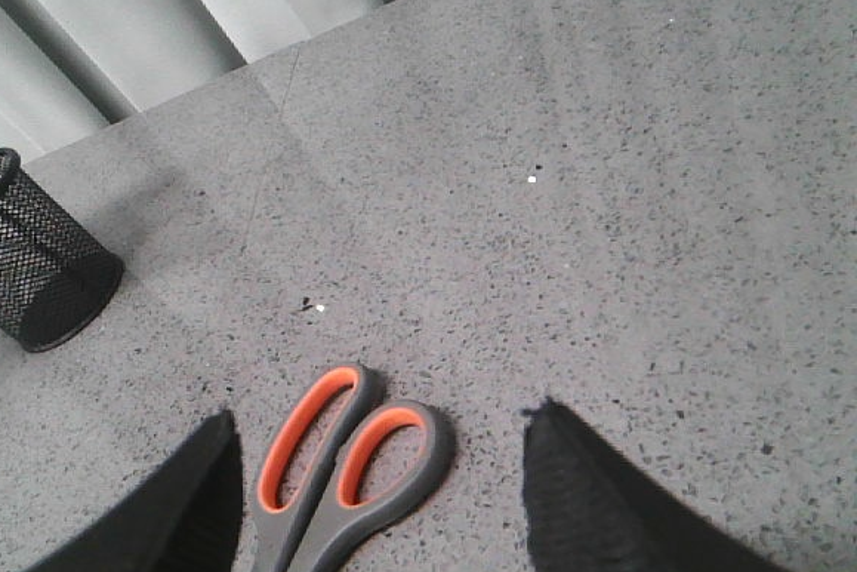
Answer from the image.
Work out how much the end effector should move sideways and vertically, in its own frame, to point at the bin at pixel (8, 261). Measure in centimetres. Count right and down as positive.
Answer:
[-21.8, 7.7]
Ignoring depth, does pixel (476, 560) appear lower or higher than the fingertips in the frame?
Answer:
lower
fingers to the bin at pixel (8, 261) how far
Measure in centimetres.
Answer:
38.1
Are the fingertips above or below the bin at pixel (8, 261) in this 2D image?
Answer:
below
